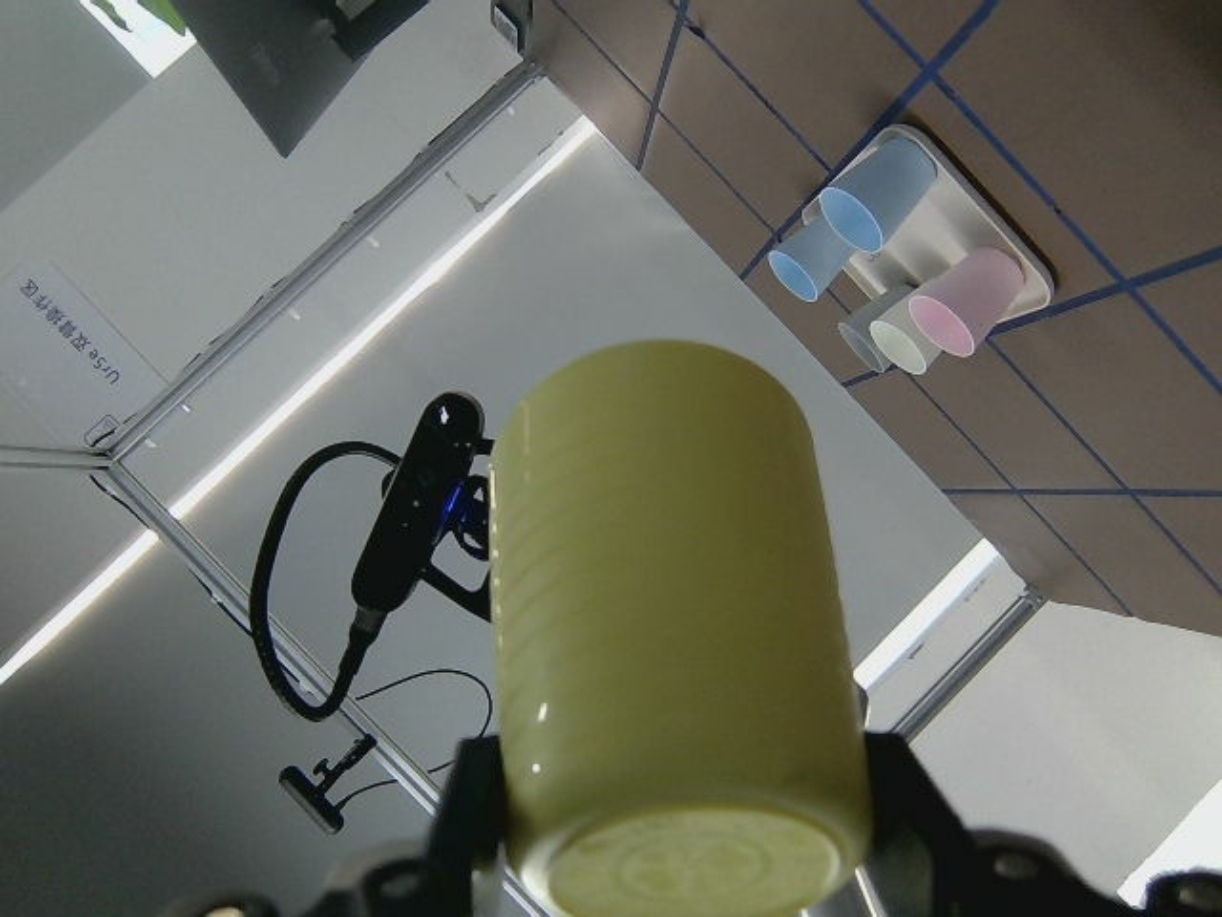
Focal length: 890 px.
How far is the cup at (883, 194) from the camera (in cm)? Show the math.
Real span ≈ 6.5 cm
Endpoints: (855, 166), (906, 217)
Apparent span = √((906 − 855)² + (217 − 166)²) = 72 px
Distance = focal length × real span / apparent span = 890 × 6.5 / 72 = 80.3 cm
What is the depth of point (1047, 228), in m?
0.75
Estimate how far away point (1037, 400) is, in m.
0.99
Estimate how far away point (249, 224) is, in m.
2.62
